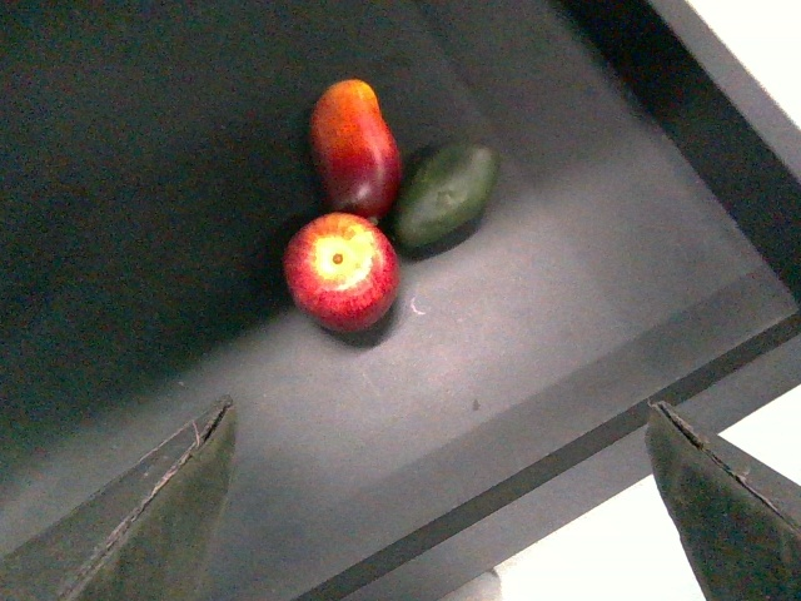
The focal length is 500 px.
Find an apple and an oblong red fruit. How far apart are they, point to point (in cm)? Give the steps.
Apple: at (342, 269), depth ≈ 30.3 cm
Oblong red fruit: at (354, 149), depth ≈ 34.6 cm
Difference across the image ≈ 8.7 cm
Depth difference = 34.6 - 30.3 = 4.3 cm
Total distance = √(difference across the image² + depth difference²) = √(8.7² + 4.3²) = 9.7 cm
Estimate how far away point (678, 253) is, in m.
0.351
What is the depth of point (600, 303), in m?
0.344
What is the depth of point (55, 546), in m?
0.062
